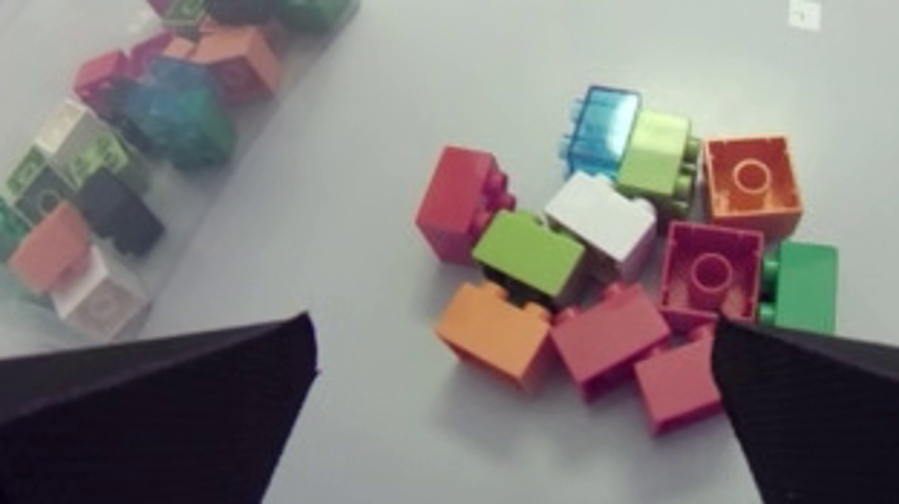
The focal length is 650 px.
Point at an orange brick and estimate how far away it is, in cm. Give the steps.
Pixel: (491, 329)
Edges: (445, 305), (543, 354)
Apparent span = sqrt((543 - 445)^2 + (354 - 305)^2) = 110 px
True span: about 3.4 cm
Distance = focal length * true span / apparent span = 650 * 3.4 / 110 = 20.1 cm
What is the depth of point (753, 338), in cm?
9.3
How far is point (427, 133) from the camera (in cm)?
27.8
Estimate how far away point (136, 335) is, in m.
0.25
